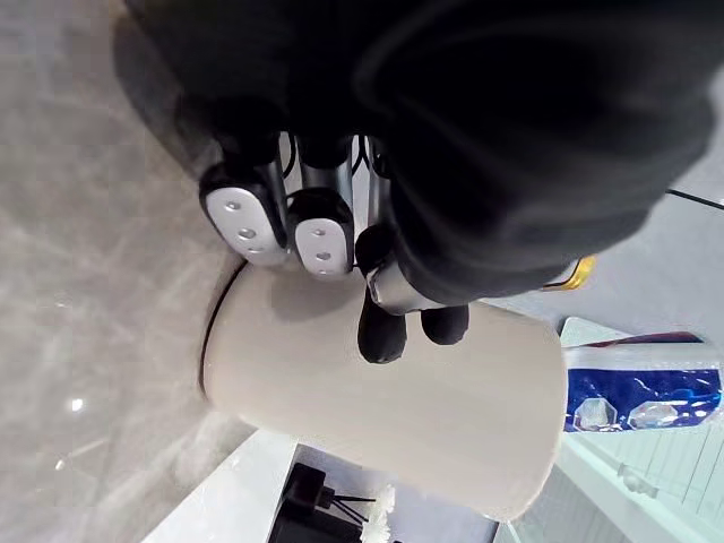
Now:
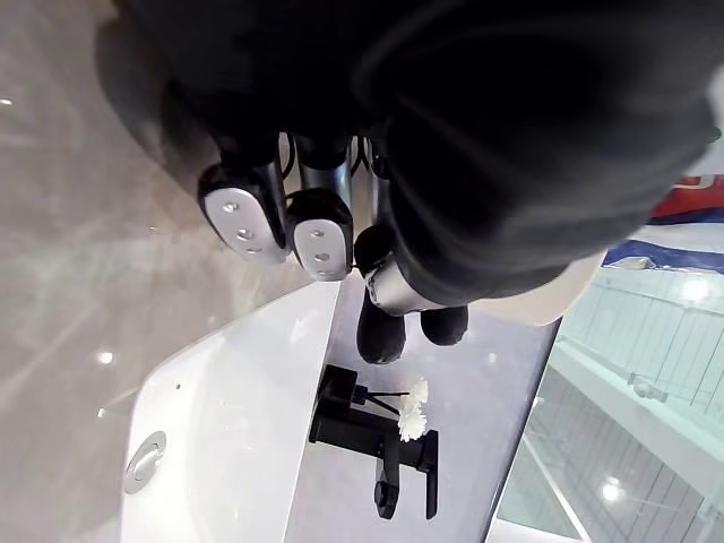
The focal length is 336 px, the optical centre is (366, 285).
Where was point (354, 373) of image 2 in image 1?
[322, 474]
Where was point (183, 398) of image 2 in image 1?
hidden
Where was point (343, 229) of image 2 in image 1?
on the gripper
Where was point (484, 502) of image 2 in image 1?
out of view
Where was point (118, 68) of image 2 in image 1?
on the gripper
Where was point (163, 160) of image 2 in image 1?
on the gripper
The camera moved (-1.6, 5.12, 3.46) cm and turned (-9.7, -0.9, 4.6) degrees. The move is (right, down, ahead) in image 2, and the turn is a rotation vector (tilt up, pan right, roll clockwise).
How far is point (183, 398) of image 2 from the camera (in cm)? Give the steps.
In image 1: hidden, so can't triangulate
Estimated depth ≈ 34.1 cm
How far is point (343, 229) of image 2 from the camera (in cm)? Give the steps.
In image 1: it moves with the camera, so can't triangulate
Estimated depth ≈ 9.8 cm
